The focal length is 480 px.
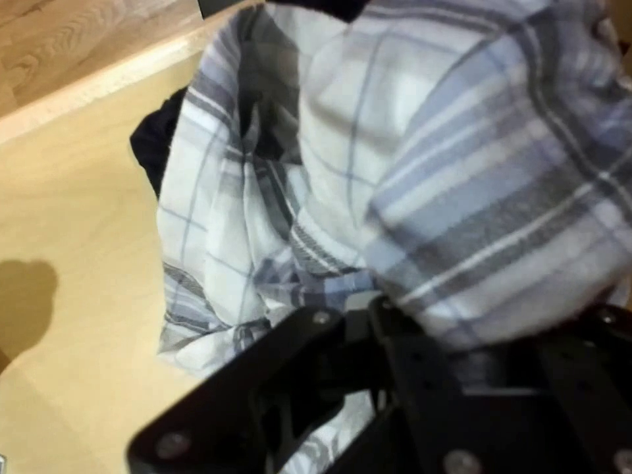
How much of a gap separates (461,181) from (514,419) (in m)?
0.06

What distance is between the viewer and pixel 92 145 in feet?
1.21

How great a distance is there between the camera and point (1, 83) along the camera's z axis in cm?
93.8

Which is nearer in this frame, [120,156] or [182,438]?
[182,438]

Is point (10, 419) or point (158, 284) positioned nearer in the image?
point (158, 284)

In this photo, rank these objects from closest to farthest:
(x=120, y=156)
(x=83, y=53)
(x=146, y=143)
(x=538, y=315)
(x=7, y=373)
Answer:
1. (x=538, y=315)
2. (x=146, y=143)
3. (x=120, y=156)
4. (x=7, y=373)
5. (x=83, y=53)

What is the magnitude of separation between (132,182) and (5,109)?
0.76 metres

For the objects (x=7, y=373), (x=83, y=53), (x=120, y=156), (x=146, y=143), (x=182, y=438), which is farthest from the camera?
(x=83, y=53)

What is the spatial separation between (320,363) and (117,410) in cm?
32.4

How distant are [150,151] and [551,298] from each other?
282 millimetres

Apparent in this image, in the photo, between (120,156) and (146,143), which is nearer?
(146,143)

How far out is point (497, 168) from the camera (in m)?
0.11

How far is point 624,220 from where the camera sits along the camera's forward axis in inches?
4.27

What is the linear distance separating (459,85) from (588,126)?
0.03 metres

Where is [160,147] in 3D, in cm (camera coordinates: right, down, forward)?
(-10.2, -5.9, 32.5)

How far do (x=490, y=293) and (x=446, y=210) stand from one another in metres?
0.02

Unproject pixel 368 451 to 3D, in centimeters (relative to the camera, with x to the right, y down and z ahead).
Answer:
(0.9, 3.7, 8.2)

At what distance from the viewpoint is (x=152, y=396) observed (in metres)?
0.37

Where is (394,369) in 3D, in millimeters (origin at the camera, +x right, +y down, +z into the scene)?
(15, 26, 95)

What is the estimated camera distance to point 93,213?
373 millimetres

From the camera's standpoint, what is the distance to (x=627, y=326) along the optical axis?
110 millimetres

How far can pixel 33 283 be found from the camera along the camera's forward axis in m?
0.39

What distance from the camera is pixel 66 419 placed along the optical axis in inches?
15.63
